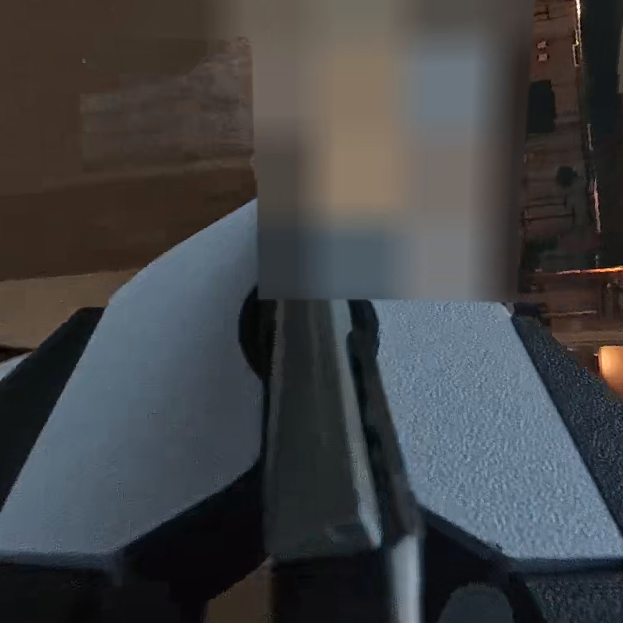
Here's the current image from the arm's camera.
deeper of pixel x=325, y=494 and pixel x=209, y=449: pixel x=209, y=449
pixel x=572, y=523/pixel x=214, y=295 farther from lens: pixel x=214, y=295
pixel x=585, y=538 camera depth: 0.067 m
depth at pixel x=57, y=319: 0.277 m
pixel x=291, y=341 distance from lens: 0.071 m
